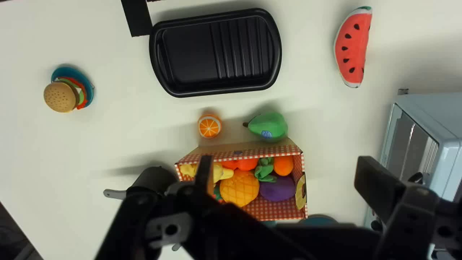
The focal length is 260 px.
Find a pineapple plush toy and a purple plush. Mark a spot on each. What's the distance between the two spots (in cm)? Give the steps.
Pineapple plush toy: pixel (239, 187), depth ≈ 59.2 cm
Purple plush: pixel (276, 191), depth ≈ 60.4 cm
Difference across the image ≈ 8.5 cm
Depth difference = 60.4 − 59.2 = 1.2 cm
Straight-line distance = √(difference across the image² + depth difference²) = √(8.5² + 1.2²) = 8.6 cm
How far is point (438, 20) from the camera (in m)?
0.47
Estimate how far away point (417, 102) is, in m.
0.47
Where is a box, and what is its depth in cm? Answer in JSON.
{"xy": [267, 210], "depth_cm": 62.0}
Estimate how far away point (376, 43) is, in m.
0.50
